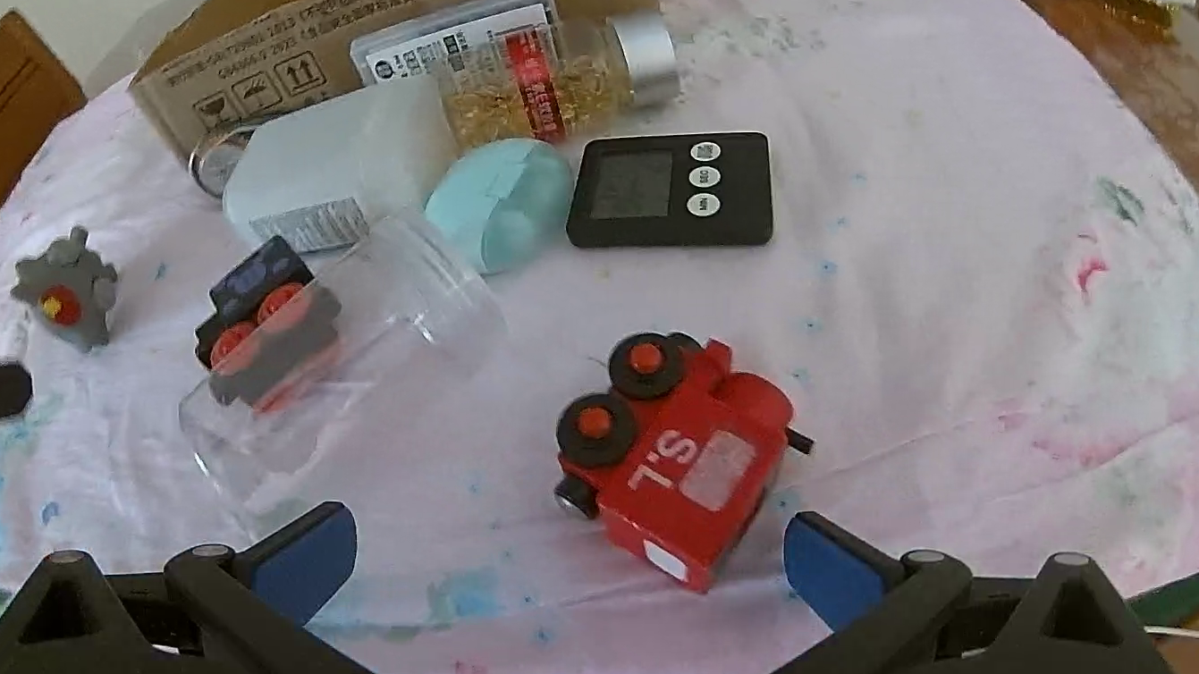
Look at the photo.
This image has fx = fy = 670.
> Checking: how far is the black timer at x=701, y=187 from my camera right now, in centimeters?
The depth is 21.5cm.
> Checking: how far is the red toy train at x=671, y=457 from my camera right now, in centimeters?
The depth is 14.2cm.
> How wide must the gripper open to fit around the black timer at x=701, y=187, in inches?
It's about 2.7in across.
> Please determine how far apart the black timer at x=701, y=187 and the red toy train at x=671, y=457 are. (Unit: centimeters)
The distance is about 10.9cm.
